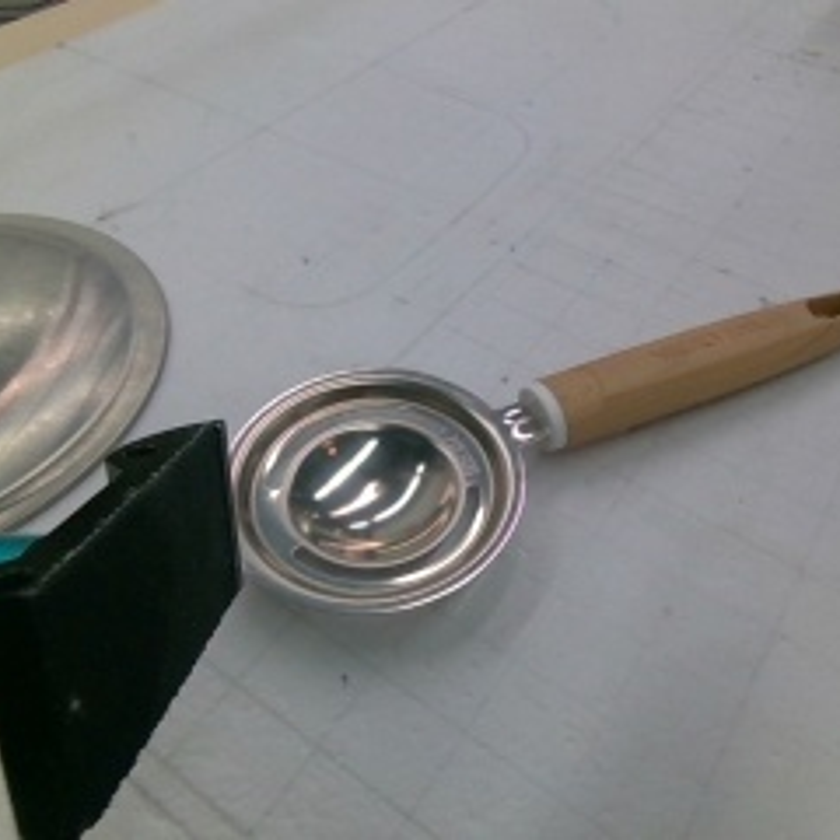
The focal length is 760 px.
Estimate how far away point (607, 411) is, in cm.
19.8
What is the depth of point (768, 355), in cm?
21.8
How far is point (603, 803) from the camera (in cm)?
15.2
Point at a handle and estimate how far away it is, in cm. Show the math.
Location: (628, 390)
Endpoints: (694, 331), (716, 397)
Span in pixels = √((716 - 694)² + (397 - 331)²) = 70 px
Physical span ≈ 2.0 cm
Distance from the camera = focal length · physical span / span in pixels = 760 · 2.0 / 70 = 21.7 cm
